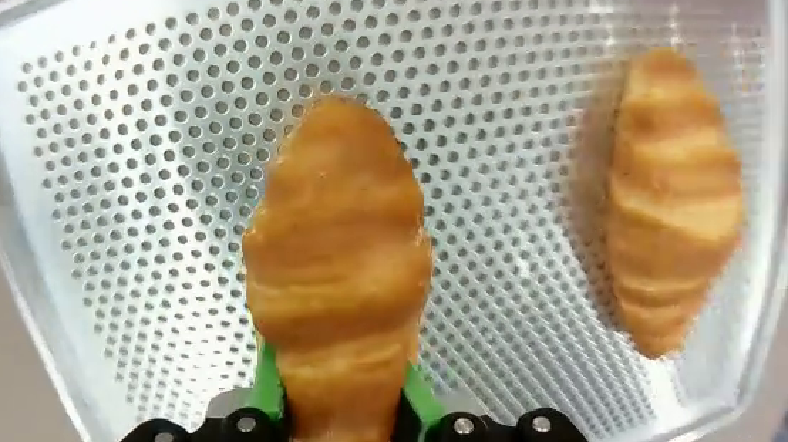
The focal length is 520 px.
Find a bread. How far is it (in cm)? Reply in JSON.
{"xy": [337, 248], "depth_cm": 11.4}
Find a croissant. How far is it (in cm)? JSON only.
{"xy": [676, 198], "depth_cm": 16.7}
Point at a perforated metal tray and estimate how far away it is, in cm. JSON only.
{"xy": [125, 95], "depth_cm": 18.4}
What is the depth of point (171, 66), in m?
0.18
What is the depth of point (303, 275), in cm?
11.5
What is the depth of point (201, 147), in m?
0.19
